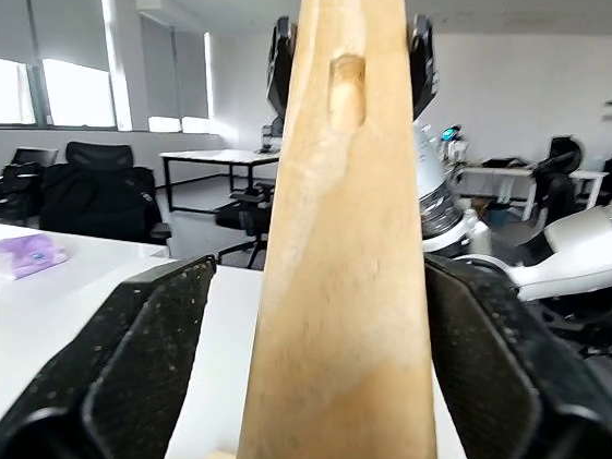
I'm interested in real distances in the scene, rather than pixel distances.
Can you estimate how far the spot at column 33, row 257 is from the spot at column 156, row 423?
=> 83 centimeters
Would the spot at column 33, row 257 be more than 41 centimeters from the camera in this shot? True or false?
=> True
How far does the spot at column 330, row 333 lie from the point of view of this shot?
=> 7 centimeters
